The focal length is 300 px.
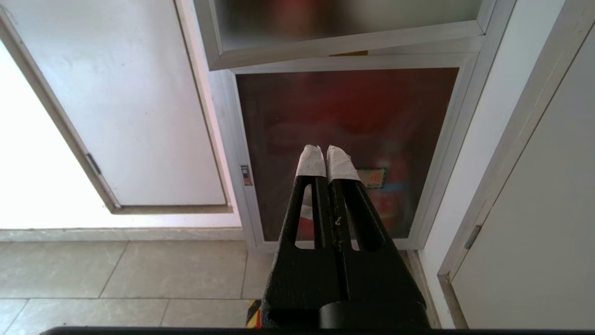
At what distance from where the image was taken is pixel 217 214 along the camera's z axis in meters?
1.327

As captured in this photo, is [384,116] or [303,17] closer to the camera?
[303,17]

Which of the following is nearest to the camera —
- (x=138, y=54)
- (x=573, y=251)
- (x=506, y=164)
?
(x=573, y=251)

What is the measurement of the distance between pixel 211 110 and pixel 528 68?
0.862 m

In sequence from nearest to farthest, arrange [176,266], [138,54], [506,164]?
[506,164]
[138,54]
[176,266]

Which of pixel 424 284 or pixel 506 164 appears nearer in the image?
pixel 506 164

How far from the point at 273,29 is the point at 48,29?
2.570ft

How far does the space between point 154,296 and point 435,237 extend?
1123 mm

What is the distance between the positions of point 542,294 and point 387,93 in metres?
0.539

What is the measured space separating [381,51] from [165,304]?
1.200 metres

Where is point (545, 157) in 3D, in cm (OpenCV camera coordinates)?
(47.7, -2.2, 57.8)

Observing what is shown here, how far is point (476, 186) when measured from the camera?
76.8cm

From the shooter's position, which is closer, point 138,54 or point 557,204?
point 557,204

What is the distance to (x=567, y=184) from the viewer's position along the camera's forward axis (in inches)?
20.71

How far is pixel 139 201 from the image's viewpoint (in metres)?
1.326

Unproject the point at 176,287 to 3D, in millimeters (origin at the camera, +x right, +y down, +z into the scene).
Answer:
(-516, 496, 1252)

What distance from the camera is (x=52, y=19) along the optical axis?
0.864 meters

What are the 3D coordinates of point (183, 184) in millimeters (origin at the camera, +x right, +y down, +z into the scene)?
(-486, 65, 1261)

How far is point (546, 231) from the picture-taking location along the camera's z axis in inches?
22.64

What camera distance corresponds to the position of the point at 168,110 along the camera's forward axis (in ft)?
3.415

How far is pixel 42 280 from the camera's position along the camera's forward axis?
129.4 centimetres

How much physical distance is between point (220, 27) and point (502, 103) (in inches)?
24.13

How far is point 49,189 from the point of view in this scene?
125.1 centimetres
